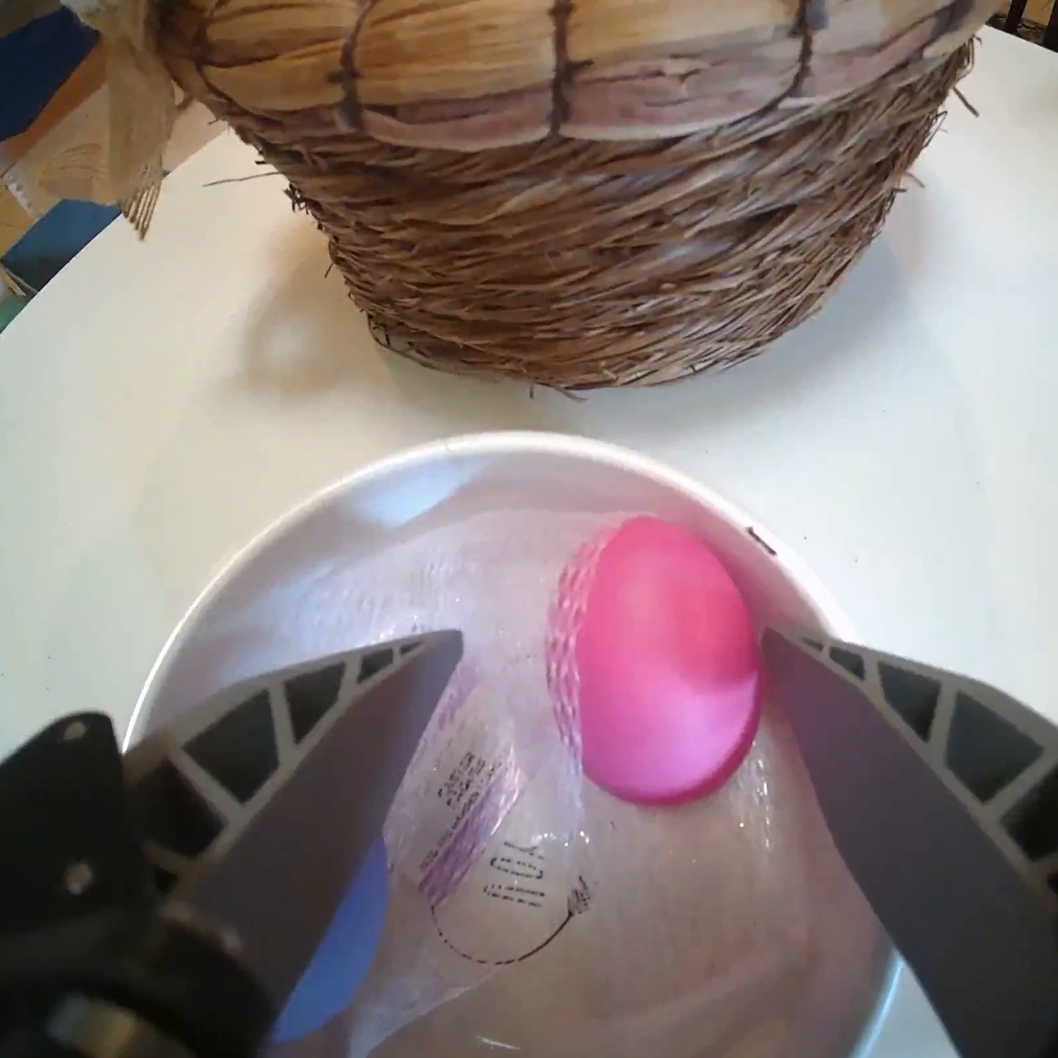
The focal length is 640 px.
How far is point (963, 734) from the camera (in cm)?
8.0
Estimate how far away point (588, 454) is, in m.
0.130
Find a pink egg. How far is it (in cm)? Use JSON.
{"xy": [655, 664], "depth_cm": 11.4}
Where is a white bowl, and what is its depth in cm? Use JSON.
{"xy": [287, 529], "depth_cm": 12.9}
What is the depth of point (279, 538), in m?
0.129
